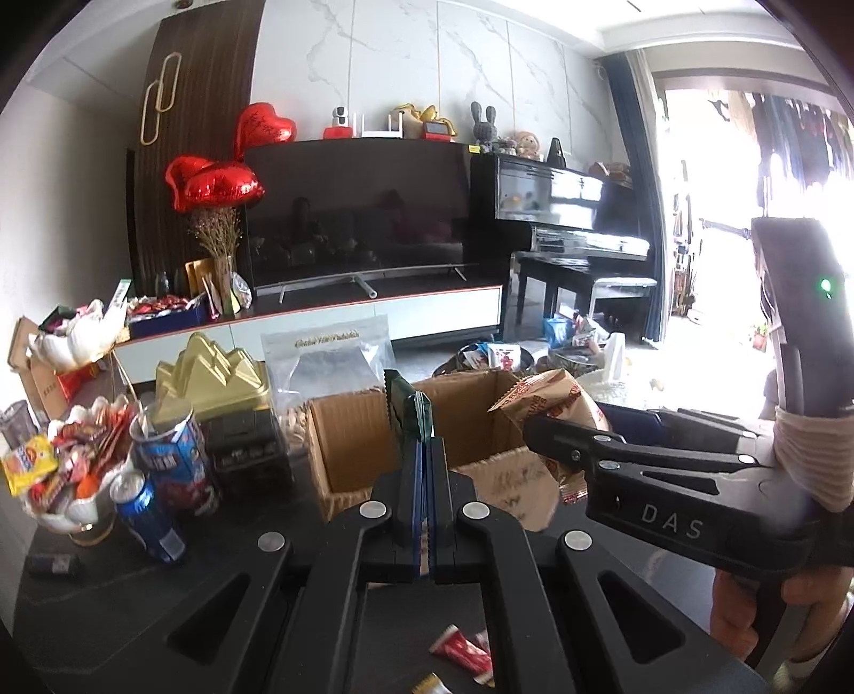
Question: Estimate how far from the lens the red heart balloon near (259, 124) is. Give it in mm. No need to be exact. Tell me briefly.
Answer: Approximately 1076 mm.

